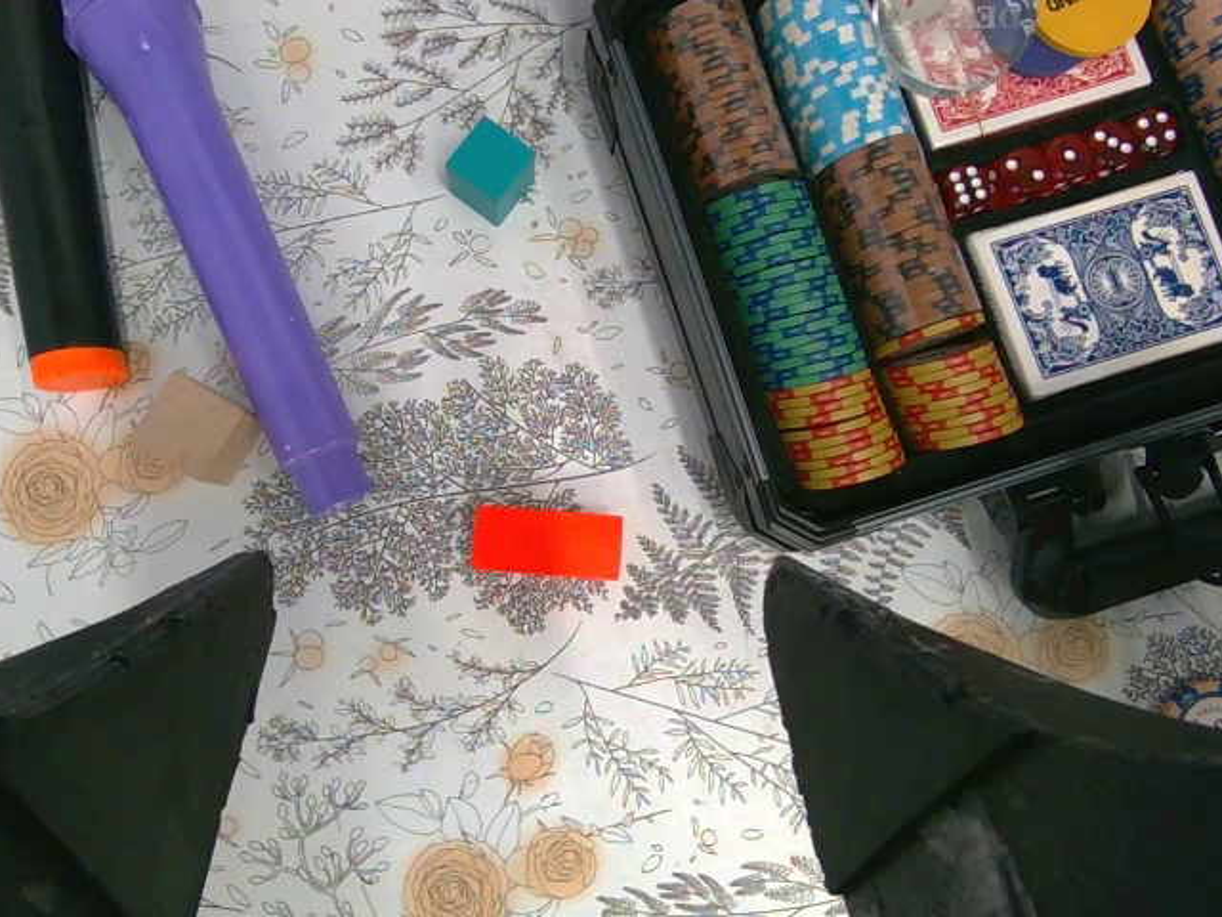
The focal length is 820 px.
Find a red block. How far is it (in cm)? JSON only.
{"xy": [545, 543], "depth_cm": 30.4}
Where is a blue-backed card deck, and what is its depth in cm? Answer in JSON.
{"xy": [1106, 276], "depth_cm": 30.4}
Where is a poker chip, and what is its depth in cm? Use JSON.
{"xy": [1213, 702], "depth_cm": 31.1}
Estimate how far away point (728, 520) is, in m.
0.32
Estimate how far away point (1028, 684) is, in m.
0.09
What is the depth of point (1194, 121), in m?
0.31
